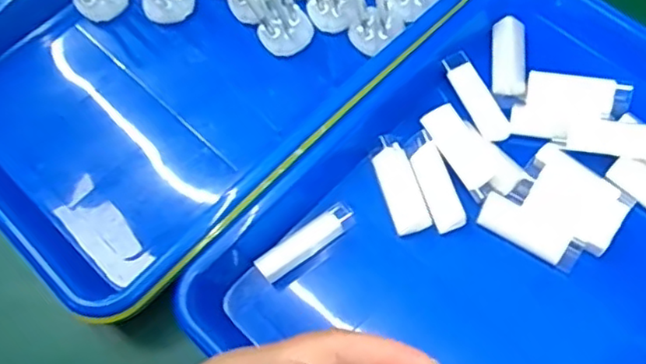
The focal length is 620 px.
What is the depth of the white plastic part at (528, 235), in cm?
37.2
